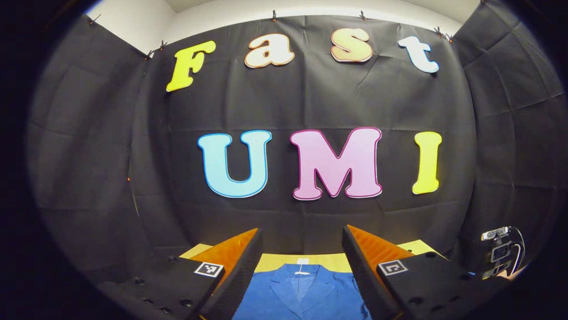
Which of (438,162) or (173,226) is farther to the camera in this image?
(173,226)

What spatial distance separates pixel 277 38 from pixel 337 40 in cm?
27.2

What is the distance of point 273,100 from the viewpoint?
70.4cm

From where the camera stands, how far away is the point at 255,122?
73.1cm

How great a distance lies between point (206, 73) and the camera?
30.05 inches

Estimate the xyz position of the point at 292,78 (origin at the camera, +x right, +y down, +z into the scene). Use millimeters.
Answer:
(29, -375, 675)

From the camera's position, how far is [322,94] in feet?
2.166

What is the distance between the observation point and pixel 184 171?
850mm

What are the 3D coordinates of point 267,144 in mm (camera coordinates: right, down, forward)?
(-68, -72, 734)

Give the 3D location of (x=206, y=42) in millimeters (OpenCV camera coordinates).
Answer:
(-458, -726, 749)

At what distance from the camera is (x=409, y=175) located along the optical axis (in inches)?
24.81

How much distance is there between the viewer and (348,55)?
0.624 meters

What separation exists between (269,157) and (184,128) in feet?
1.591

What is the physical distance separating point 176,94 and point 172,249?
1002 mm

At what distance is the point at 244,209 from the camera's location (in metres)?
0.799

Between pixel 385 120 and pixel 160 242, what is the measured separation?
1353 mm

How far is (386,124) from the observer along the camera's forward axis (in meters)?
0.627

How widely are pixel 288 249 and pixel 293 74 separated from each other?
0.885 m

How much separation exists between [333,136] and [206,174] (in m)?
0.602

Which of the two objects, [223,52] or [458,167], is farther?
[223,52]
